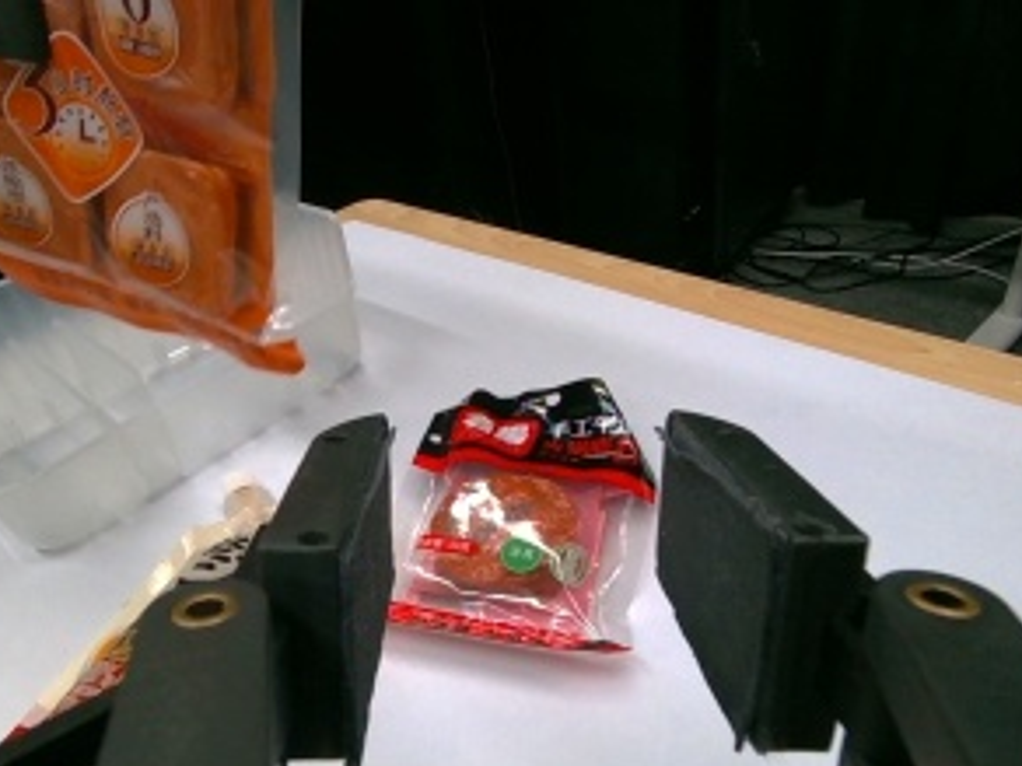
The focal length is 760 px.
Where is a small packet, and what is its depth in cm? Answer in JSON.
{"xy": [519, 575], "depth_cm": 29.4}
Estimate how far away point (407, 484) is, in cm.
37.7
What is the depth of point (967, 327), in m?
1.57
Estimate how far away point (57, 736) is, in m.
0.06
